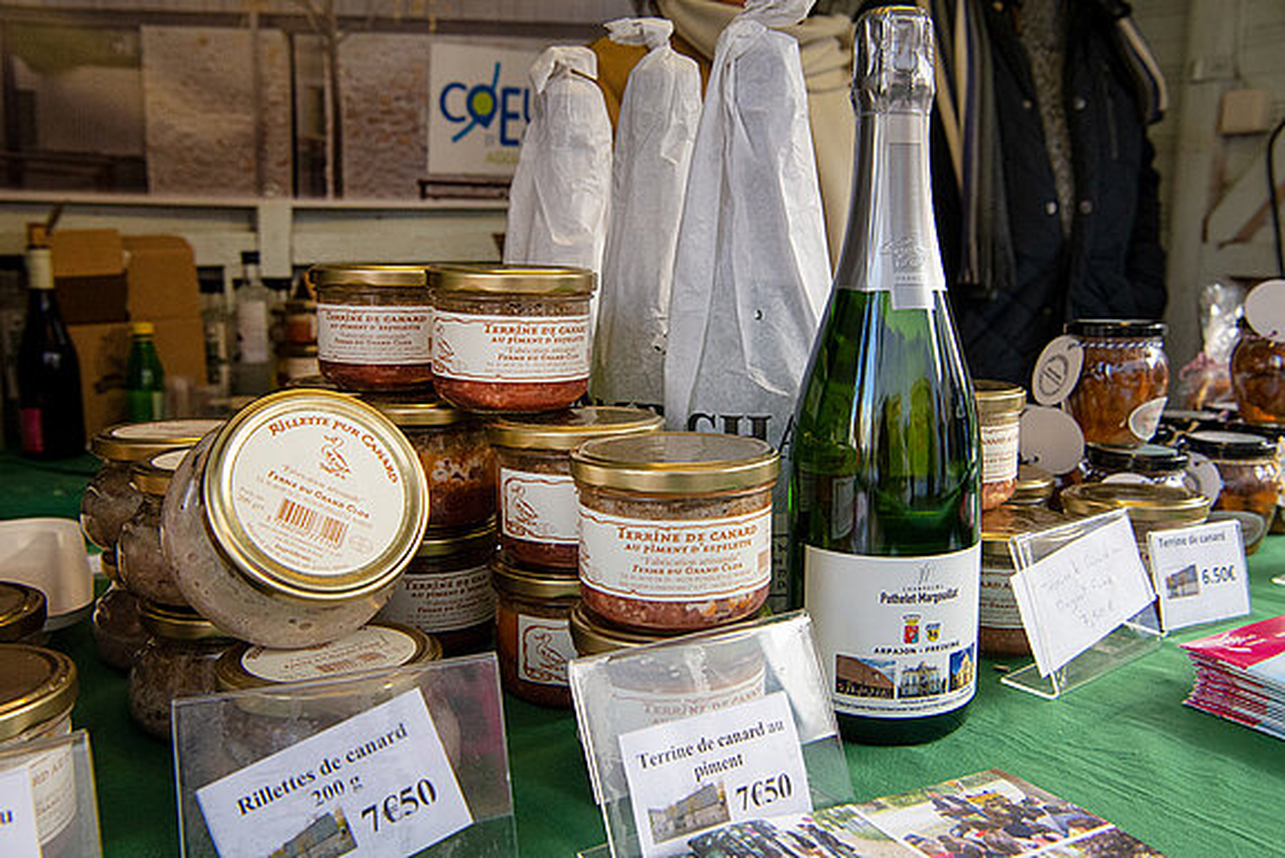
far object the surface at <479, 342> vs the terrine jar seen at <296, 519> = The surface at <479, 342>.
camera depth of the champagne bottle seen at <890, 430> = 27 inches.
distance camera to the price label holder seen at <1082, 604> = 29 inches.
camera range to the surface at <778, 376> = 30 inches.
depth separation the surface at <921, 689> to the surface at <1270, 407> = 16 inches.
direct distance the price label holder seen at <1082, 604>–the champagne bottle seen at <890, 430> = 5 inches.
